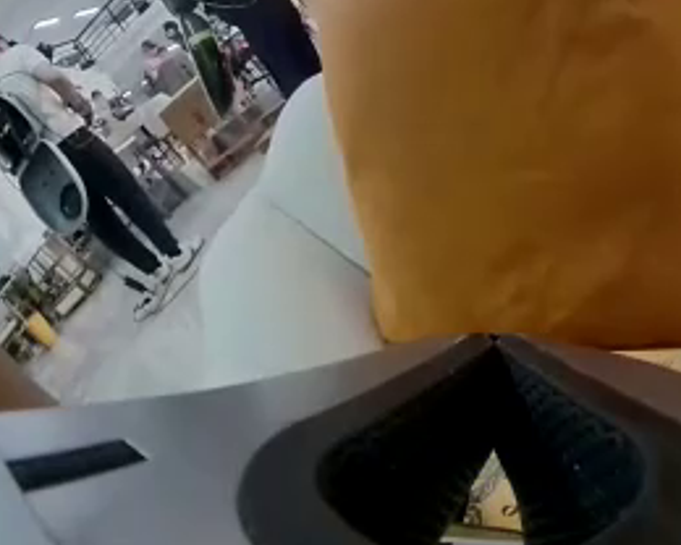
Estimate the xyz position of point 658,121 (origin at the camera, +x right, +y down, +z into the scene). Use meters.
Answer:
(0.208, -0.091, 0.192)

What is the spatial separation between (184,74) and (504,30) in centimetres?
376.8

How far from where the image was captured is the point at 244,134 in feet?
11.236

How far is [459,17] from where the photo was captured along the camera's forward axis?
0.243m

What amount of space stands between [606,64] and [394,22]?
177 millimetres

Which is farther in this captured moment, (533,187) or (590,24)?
(533,187)

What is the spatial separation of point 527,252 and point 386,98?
0.175m

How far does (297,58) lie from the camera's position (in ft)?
4.810

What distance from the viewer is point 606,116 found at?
209 millimetres

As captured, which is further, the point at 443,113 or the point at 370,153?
the point at 370,153

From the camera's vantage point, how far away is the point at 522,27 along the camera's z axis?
0.713ft

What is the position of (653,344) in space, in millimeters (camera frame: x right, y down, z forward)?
(245, 78, 269)

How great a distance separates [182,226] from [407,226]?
3.245 meters

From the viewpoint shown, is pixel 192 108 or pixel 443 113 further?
pixel 192 108

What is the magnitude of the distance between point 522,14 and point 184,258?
275.2cm

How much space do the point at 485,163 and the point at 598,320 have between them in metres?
0.157

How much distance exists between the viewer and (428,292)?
1.202ft

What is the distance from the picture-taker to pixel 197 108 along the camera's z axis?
322.1cm

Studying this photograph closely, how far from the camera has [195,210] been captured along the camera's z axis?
335.0cm

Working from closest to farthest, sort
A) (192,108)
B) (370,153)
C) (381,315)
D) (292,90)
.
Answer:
(370,153) → (381,315) → (292,90) → (192,108)

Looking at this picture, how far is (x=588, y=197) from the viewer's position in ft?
0.794

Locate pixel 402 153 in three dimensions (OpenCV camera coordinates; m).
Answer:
(0.048, -0.098, 0.323)

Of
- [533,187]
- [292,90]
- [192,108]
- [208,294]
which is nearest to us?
[533,187]
